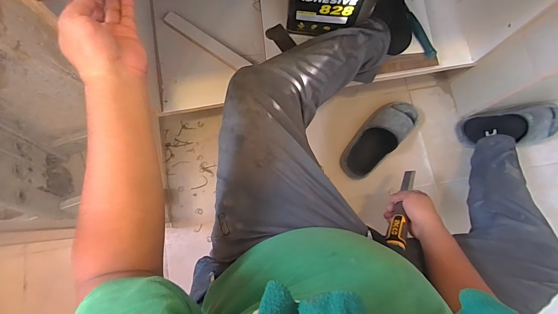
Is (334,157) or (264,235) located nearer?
(264,235)

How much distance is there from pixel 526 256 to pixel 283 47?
667mm

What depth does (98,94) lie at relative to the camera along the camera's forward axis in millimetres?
318

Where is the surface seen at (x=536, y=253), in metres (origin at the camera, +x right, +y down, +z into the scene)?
(0.463, 0.173, 0.535)

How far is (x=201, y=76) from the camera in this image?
78.6 centimetres

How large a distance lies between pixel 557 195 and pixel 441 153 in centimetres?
34.4

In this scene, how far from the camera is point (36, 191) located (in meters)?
0.726

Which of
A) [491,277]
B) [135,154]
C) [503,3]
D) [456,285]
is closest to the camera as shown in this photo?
[135,154]

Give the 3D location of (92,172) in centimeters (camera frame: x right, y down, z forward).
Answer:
(-20.6, 1.8, 32.9)

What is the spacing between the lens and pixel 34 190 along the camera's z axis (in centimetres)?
72.5

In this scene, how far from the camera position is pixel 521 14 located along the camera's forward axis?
2.165 feet

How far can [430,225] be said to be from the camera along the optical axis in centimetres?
54.9

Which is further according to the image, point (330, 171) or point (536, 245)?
point (330, 171)

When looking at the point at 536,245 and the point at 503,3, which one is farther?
the point at 503,3

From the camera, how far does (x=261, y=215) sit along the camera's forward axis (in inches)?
19.11

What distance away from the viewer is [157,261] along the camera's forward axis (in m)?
0.373

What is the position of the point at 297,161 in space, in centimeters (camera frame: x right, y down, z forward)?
(3.2, 0.7, 52.4)

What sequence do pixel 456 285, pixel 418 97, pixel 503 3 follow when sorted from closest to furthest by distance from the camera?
pixel 456 285
pixel 503 3
pixel 418 97

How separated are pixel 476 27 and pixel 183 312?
0.932m

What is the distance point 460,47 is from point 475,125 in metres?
0.221

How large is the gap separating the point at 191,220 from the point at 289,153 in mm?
466

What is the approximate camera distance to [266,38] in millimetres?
770

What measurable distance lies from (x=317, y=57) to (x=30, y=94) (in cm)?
48.0
